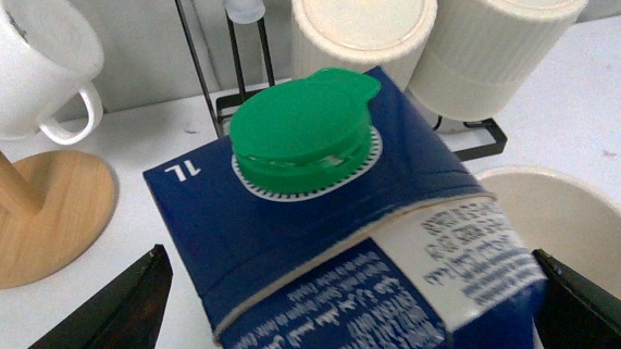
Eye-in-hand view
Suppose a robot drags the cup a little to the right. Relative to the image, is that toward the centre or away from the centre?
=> toward the centre
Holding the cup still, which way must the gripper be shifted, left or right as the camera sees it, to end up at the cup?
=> left
